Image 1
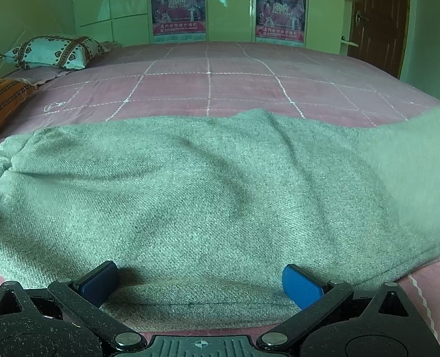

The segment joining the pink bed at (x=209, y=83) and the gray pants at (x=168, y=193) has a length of 34.8 centimeters.
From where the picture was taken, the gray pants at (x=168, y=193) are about 19.6 centimeters away.
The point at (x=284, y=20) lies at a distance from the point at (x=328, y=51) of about 44.4 centimeters.
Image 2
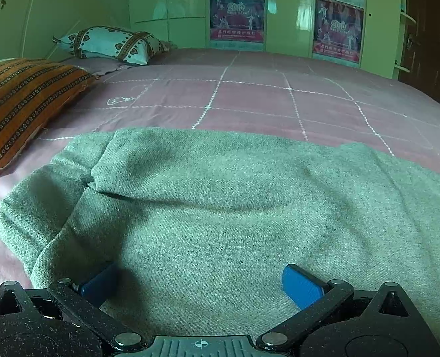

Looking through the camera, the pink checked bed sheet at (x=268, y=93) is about 47.2 centimeters away.
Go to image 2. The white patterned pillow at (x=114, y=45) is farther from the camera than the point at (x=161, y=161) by 50.4 centimeters.
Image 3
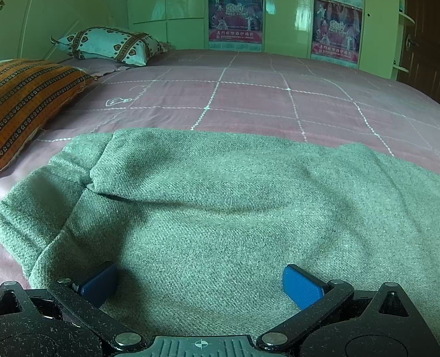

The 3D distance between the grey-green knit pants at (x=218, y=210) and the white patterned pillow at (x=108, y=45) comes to 80.6 centimeters.
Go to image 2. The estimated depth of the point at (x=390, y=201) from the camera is 19.8 centimeters.
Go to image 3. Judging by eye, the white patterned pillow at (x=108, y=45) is 70.6 centimeters from the camera.
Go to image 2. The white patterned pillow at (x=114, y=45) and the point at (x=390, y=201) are 86.6 centimeters apart.
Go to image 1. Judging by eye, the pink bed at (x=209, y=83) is 47.8 centimeters from the camera.
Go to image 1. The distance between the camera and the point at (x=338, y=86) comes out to 54.3 centimeters.
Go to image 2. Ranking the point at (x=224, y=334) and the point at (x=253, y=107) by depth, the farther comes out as the point at (x=253, y=107).
